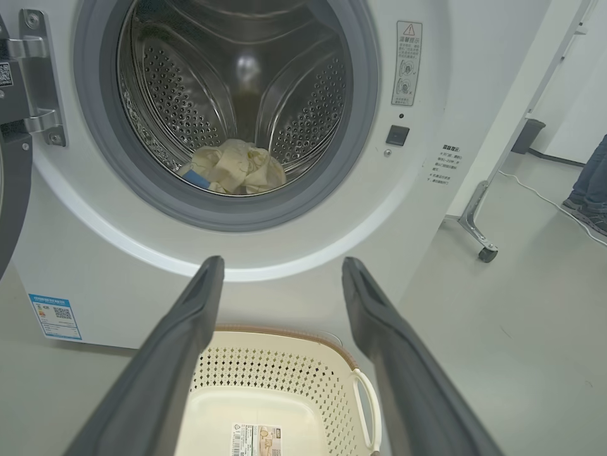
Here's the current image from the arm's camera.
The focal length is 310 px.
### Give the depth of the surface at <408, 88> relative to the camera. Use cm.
34.5

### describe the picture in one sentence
A gripper is in front of an open white front-loading washing machine with some cream fabric in its drum and a cream perforated basket on the floor below.

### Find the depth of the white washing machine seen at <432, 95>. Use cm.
34.5

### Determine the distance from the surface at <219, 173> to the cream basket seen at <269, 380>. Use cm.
36.5

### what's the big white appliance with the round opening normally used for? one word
Washing

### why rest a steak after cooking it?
To keep it juicy

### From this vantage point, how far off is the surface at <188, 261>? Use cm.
45.7

